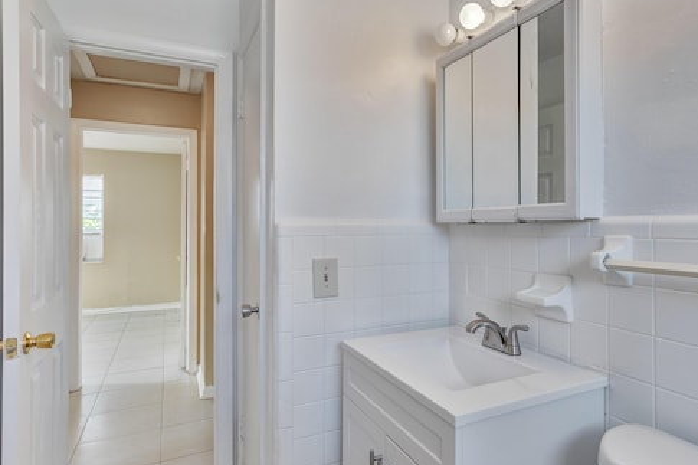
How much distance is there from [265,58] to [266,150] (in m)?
0.32

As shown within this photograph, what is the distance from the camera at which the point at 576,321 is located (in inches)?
43.5

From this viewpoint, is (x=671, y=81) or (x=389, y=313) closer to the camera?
(x=671, y=81)

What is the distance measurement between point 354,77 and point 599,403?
49.3 inches

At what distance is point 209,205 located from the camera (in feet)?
10.0

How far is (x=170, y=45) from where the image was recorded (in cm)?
195

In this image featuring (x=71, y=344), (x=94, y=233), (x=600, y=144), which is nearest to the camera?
(x=600, y=144)

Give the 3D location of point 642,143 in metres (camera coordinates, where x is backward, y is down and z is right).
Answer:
(-0.95, -0.21, 0.69)

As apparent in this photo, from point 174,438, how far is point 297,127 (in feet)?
6.71

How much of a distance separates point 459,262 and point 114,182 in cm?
565

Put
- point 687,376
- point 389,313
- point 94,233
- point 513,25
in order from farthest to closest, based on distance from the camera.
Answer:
1. point 94,233
2. point 389,313
3. point 513,25
4. point 687,376

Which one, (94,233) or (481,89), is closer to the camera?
(481,89)

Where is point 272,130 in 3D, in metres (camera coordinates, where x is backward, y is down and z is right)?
(-1.44, -0.34, -0.25)

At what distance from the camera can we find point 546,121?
3.73ft

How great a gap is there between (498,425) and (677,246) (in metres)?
0.54

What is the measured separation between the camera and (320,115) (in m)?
1.47

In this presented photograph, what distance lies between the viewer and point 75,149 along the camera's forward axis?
3226 mm

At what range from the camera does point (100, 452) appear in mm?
2401

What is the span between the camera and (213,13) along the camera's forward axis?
2047 millimetres

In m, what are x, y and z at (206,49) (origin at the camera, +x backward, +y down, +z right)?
(-2.02, -0.84, -0.65)

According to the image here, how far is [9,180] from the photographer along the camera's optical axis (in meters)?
1.13

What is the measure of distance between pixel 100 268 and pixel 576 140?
638 cm

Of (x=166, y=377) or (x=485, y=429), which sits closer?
(x=485, y=429)
